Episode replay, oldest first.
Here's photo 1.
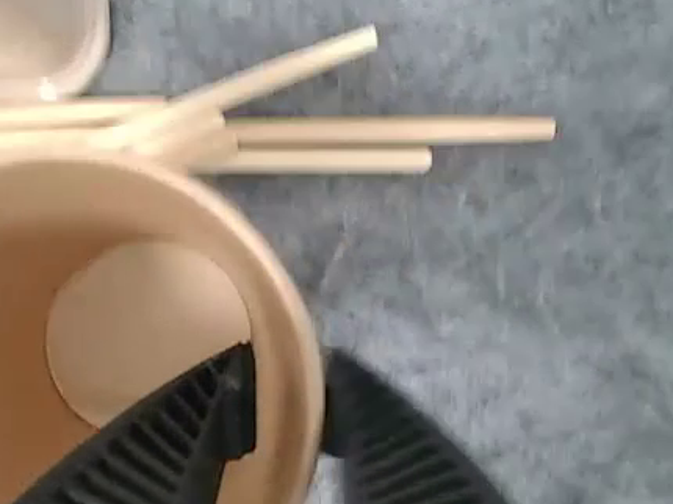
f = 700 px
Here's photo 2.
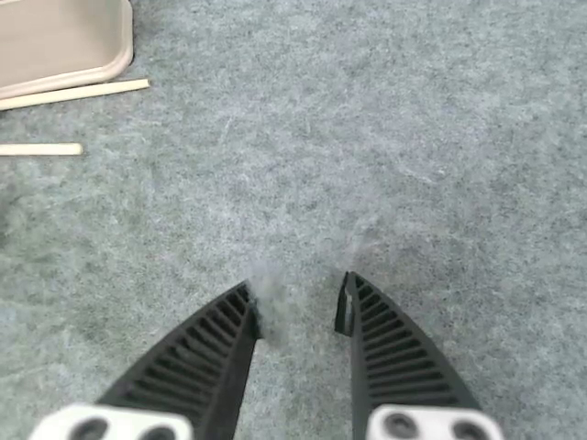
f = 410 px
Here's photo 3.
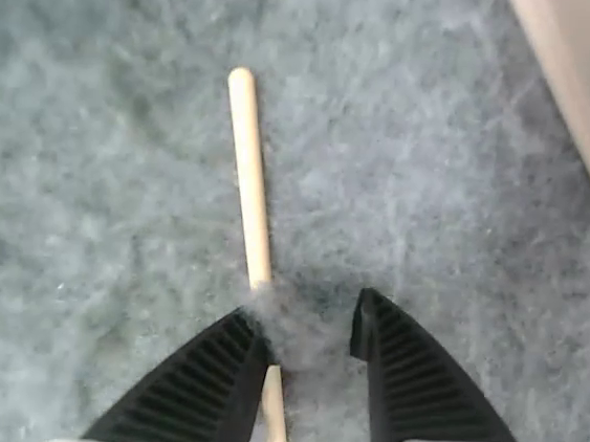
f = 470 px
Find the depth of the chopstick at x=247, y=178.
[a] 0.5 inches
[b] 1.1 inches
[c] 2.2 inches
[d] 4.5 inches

[d] 4.5 inches

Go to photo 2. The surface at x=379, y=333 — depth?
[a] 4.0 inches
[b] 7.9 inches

[a] 4.0 inches

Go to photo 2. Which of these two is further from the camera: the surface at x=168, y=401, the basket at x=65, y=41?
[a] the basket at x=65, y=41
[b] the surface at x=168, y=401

[a] the basket at x=65, y=41

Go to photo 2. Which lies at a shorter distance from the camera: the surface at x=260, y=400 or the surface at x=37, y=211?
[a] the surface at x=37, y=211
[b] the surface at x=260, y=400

[b] the surface at x=260, y=400

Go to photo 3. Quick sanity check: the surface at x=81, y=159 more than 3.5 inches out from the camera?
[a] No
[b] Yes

[b] Yes

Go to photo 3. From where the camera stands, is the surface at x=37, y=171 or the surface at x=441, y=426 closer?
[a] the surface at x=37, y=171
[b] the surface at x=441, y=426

[b] the surface at x=441, y=426

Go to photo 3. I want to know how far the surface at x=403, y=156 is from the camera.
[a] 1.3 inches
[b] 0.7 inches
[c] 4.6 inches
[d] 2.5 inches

[c] 4.6 inches

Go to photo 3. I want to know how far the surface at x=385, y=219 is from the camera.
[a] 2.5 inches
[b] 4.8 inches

[b] 4.8 inches

